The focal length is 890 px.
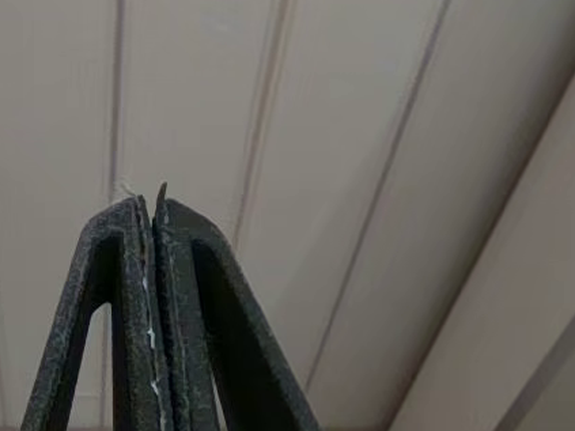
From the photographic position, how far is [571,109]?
0.77 meters

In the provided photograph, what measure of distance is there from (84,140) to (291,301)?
1.020 ft

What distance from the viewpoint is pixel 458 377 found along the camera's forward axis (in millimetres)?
948

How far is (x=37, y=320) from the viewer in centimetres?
93.5

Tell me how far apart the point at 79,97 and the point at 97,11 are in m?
0.08

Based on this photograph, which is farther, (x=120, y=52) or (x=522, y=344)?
(x=522, y=344)

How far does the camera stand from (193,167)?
2.633 feet

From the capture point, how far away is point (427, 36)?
29.12 inches

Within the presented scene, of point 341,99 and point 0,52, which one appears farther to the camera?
point 341,99

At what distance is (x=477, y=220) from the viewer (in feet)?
2.99

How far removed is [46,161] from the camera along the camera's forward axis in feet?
2.52

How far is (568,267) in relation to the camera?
738 millimetres

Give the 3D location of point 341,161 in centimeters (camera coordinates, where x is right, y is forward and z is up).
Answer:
(4.2, 82.5, 4.7)

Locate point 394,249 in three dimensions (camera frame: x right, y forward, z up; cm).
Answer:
(9.8, 92.6, -3.4)

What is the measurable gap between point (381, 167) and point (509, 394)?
0.724 ft

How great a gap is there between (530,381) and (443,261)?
0.19m

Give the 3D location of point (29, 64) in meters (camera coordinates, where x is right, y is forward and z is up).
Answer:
(-0.203, 0.691, 0.120)

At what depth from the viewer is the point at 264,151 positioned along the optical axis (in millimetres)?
802

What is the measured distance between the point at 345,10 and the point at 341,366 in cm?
48.9

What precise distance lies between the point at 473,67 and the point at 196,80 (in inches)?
8.57
